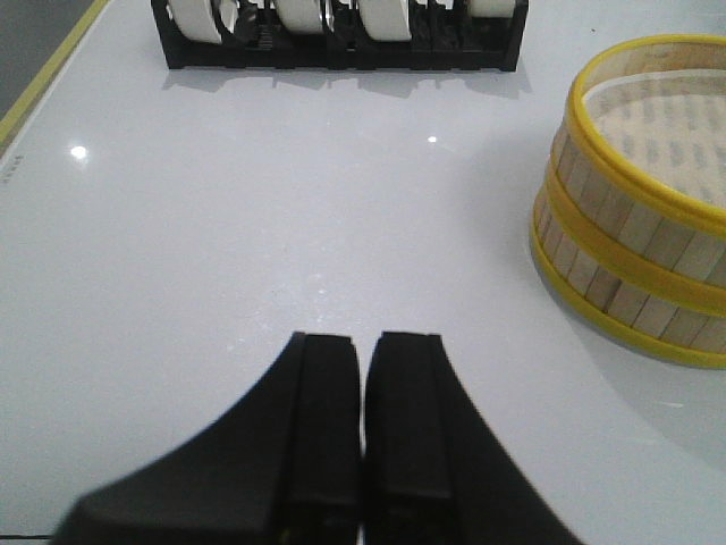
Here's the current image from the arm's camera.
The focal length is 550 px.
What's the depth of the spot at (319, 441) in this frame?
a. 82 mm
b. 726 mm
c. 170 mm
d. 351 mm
a
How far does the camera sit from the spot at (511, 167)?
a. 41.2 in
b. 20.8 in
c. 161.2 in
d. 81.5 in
b
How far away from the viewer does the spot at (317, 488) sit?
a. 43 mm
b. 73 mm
b
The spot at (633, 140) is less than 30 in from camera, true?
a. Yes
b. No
a
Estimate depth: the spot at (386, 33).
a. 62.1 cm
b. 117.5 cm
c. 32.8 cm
a
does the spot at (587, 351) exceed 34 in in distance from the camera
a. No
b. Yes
a
